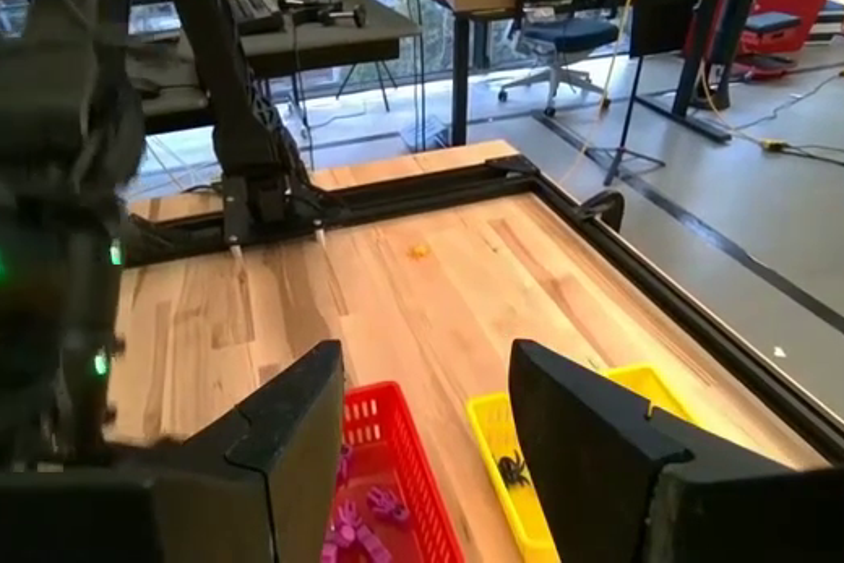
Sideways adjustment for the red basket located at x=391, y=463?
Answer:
To line the gripper up with the red basket, it needs to move 6 mm left.
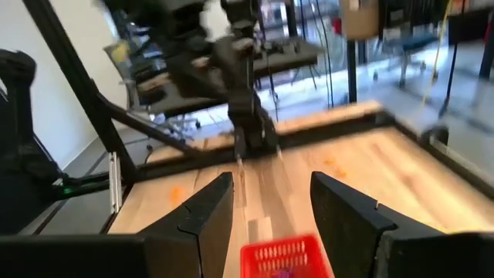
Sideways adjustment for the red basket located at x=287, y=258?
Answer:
To line the gripper up with the red basket located at x=287, y=258, it needs to move 43 mm right.
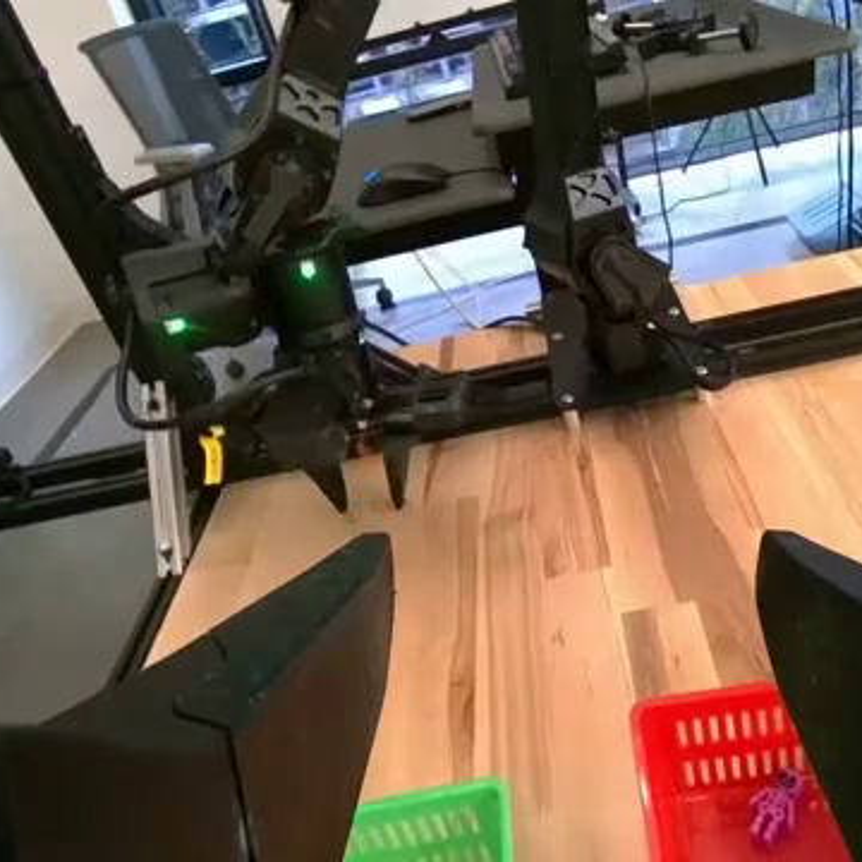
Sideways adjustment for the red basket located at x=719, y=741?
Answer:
To line the gripper up with the red basket, it needs to move 81 mm right.
